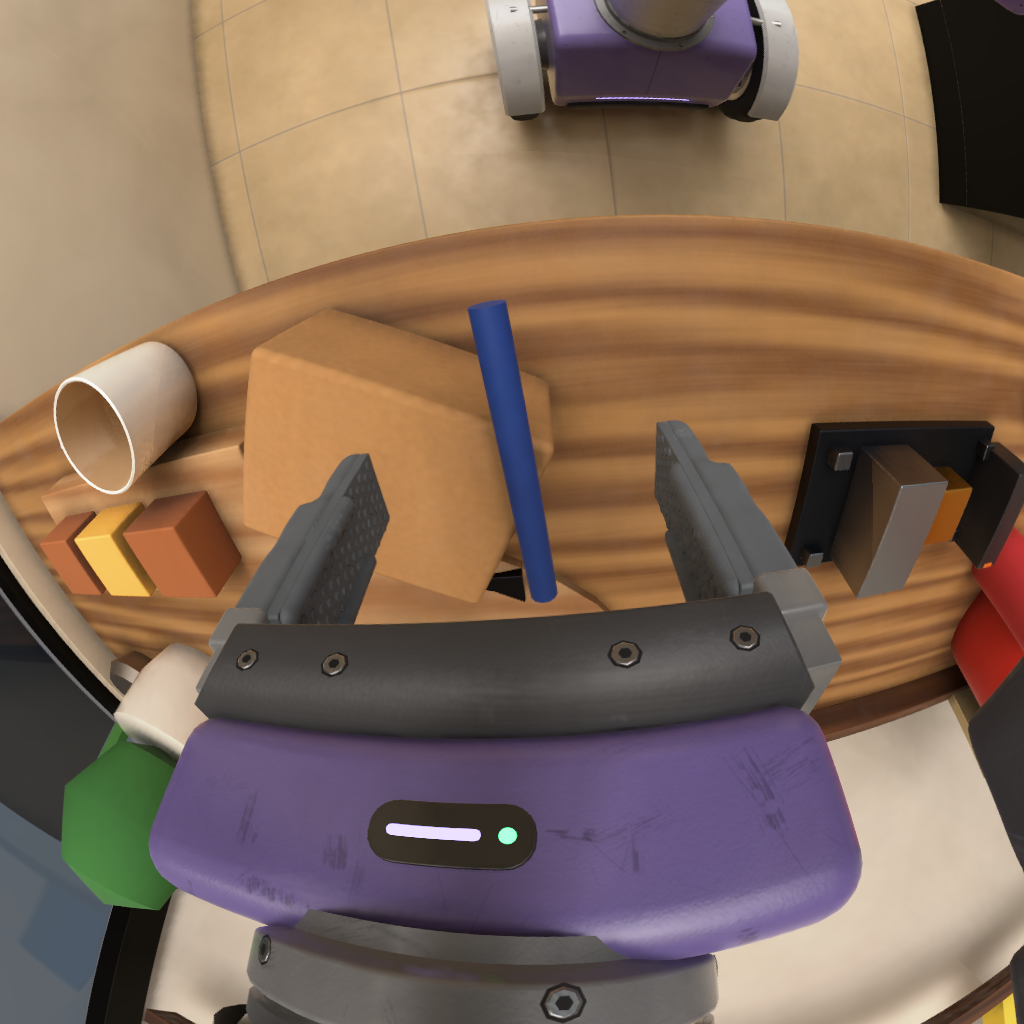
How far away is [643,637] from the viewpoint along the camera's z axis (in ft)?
0.20

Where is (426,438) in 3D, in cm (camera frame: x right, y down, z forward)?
(-4.1, -3.5, 21.5)

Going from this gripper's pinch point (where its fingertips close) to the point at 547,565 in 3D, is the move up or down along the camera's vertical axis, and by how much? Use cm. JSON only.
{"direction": "down", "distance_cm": 4.2}

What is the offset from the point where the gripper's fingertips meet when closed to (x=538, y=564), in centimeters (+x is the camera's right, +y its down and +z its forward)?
(1.3, 4.1, 8.4)

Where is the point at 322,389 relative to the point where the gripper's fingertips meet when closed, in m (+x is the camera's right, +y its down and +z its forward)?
(-0.091, -0.045, 0.048)

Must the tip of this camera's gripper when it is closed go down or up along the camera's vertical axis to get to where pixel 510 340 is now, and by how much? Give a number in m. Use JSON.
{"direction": "up", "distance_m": 0.055}

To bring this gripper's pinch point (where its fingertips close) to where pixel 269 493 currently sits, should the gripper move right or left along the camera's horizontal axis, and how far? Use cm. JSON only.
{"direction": "left", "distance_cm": 13.9}

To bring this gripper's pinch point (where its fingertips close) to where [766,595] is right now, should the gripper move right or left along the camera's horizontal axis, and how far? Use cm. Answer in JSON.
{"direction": "right", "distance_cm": 3.9}

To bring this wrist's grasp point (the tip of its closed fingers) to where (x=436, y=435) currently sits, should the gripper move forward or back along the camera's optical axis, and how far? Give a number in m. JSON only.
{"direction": "forward", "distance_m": 0.061}

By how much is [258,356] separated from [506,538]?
16.1 centimetres

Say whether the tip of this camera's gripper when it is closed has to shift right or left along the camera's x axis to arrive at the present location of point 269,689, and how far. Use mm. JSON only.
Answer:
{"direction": "left", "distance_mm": 38}

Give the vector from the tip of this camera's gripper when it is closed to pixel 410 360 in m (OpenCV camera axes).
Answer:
(-0.056, -0.069, 0.085)

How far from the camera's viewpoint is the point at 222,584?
31.3 centimetres

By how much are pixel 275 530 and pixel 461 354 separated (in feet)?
0.52

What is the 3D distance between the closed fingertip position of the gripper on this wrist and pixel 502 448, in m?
0.05

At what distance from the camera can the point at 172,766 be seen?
401 millimetres

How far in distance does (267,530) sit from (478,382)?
15.5cm

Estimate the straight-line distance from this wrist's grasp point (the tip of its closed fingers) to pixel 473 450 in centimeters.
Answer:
6.9

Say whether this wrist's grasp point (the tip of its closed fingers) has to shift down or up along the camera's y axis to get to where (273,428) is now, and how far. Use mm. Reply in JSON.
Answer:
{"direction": "up", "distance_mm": 30}

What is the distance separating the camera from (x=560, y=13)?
0.40 metres
